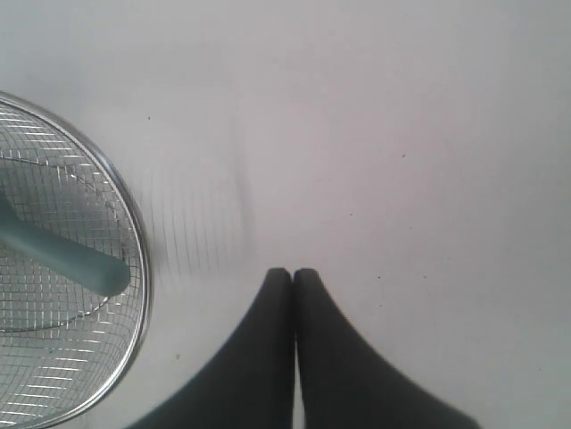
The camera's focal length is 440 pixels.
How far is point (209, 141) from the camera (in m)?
0.277
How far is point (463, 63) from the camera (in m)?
0.248
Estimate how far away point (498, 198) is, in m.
0.253
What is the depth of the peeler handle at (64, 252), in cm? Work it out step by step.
True span ≈ 2.1 cm
Edge pixels: (57, 271), (70, 239)
Span in the image = √((70 − 57)² + (271 − 239)²) = 35 px
Depth = focal length × true span / span in the image = 440 × 2.1 / 35 = 26.4 cm
